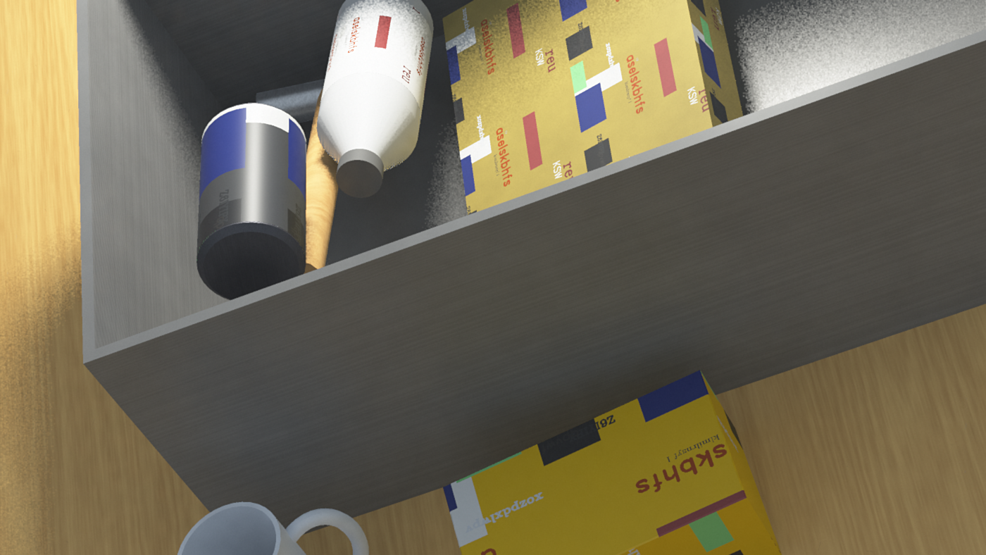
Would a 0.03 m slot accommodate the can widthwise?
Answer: No.
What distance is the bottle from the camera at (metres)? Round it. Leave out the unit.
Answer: 2.1
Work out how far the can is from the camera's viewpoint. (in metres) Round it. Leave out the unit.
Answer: 1.9
